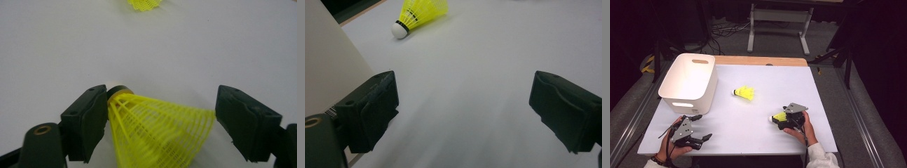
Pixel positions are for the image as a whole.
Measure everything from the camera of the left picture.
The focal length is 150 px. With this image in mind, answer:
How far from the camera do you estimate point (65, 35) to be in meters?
0.17

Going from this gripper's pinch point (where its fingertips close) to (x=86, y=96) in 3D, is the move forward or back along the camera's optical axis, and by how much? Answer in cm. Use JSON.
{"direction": "back", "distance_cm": 3.5}

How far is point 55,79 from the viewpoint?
139mm

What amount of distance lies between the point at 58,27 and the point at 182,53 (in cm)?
14.8

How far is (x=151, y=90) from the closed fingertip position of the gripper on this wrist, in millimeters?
29

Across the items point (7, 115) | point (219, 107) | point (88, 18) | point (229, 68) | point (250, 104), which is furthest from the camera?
point (88, 18)

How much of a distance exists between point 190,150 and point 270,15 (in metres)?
0.26

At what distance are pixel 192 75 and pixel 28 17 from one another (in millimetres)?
204

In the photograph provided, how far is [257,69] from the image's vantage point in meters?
0.17

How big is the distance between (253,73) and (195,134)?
111 millimetres

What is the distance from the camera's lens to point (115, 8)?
0.685 feet

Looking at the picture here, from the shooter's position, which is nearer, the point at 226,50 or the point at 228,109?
the point at 228,109

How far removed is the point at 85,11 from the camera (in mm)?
199

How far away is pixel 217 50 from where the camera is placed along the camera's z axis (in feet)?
0.59

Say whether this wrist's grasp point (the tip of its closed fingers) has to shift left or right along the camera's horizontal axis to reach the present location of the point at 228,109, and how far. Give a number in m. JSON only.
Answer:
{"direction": "right", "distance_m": 0.035}

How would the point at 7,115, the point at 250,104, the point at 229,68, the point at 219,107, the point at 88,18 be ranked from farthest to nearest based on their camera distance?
the point at 88,18 > the point at 229,68 > the point at 7,115 > the point at 219,107 > the point at 250,104

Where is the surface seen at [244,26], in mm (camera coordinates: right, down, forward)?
(137, -82, 214)

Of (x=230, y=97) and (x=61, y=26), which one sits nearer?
(x=230, y=97)

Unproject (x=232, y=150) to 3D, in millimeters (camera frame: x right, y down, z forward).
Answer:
(64, 51, 116)

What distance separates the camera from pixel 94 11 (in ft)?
0.66

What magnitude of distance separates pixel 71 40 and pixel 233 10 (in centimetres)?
23.7

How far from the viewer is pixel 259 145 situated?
2.53 inches

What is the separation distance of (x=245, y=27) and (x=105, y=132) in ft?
0.75

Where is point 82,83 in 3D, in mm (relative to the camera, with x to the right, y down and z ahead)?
(-60, 0, 139)

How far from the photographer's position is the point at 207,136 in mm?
120

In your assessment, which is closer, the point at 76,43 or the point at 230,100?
the point at 230,100

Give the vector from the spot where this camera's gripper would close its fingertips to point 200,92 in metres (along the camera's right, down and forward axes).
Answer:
(0.041, 0.002, 0.032)
